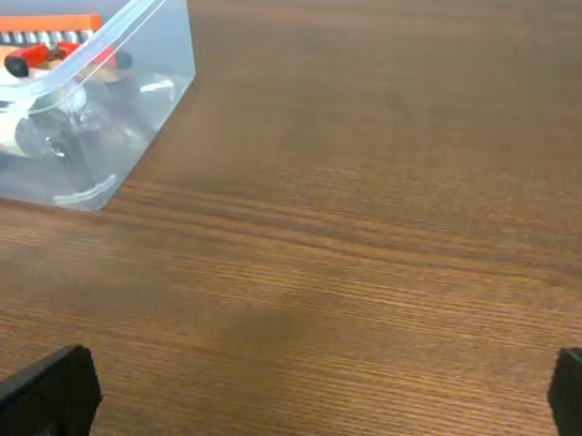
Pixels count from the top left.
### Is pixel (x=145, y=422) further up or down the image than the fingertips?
down

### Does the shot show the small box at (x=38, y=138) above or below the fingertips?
above

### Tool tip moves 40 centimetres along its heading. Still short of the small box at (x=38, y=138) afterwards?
no

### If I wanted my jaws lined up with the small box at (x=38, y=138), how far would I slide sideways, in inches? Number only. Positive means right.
-6.0

